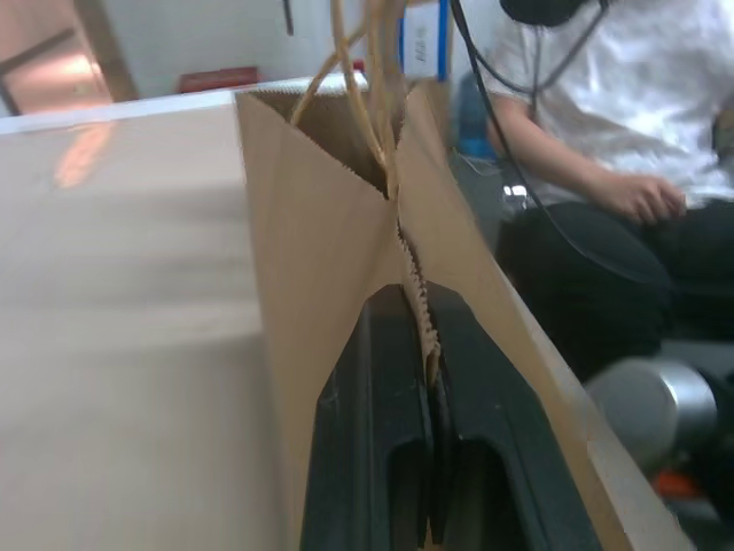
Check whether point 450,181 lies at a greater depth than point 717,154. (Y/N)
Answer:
N
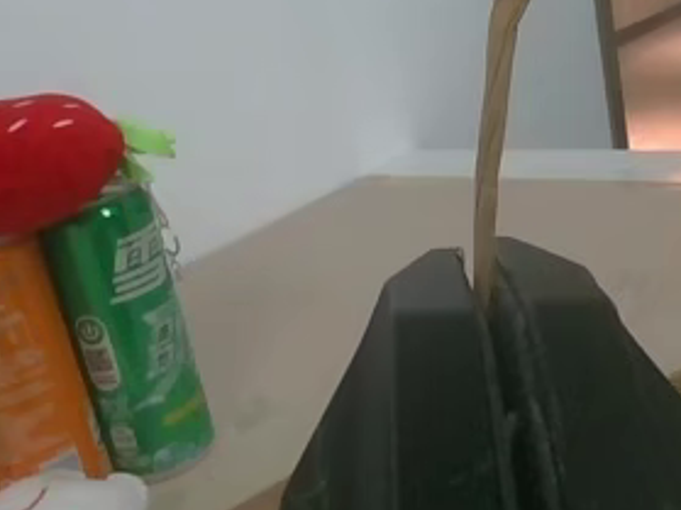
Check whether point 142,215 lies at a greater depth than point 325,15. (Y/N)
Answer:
N
